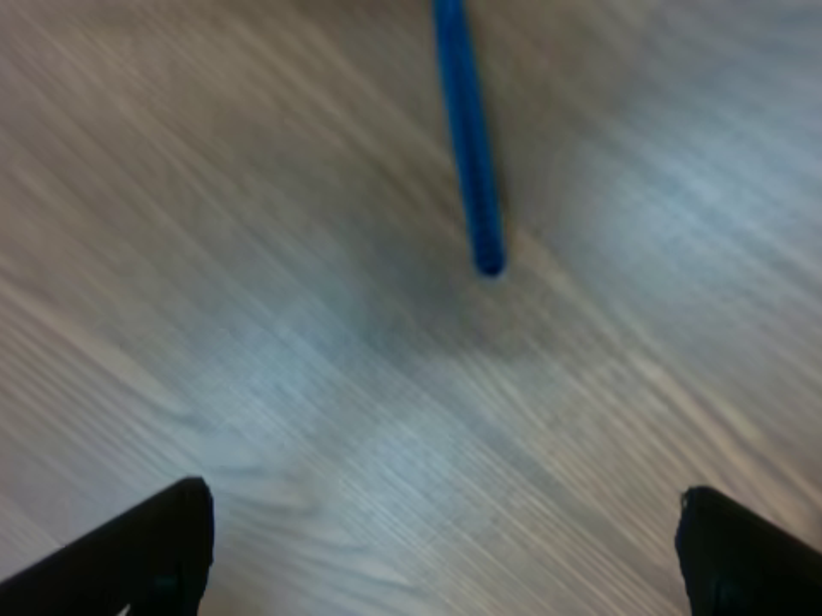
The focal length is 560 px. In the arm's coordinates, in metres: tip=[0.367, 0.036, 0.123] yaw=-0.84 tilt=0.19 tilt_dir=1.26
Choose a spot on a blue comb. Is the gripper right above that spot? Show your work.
Blue comb: pixel (485, 236)
Spot straight below the gripper: (482, 300)
Error right in the picture ≈ 0.001 m
Error up in the picture ≈ 0.026 m
Picture right, in the arm's axes = (cos(yaw), sin(yaw)) = (cos(-0.84), sin(-0.84)) = (0.667, -0.745)
Picture up, in the arm's axes = (-sin(yaw), cos(yaw)) = (0.745, 0.667)
Move = error right · picture right + error up · picture up = 0.001 · (0.667, -0.745) + 0.026 · (0.745, 0.667) = (0.020, 0.017) m
Goal = tip + move = (0.367, 0.036) + (0.020, 0.017) = (0.387, 0.053) m
Length of the move = √(0.020² + 0.017²) = 0.026 m
Lined up (within 0.02 m)? 0.026 ≥ 0.02, so no
